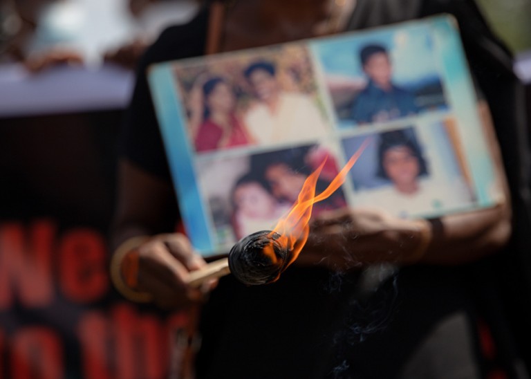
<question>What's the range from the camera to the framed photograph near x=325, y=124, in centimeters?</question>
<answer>It's about 146.9 centimeters away.</answer>
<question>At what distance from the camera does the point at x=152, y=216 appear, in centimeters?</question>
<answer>162.9 centimeters.</answer>
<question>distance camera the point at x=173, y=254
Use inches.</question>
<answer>Depth: 56.5 inches.</answer>
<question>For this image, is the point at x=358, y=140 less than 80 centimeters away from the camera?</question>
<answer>no</answer>
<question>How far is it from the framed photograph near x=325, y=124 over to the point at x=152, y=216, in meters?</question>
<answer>About 0.323 meters apart.</answer>
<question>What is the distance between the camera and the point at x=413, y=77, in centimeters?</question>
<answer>The point at x=413, y=77 sits about 145.9 centimeters away.</answer>
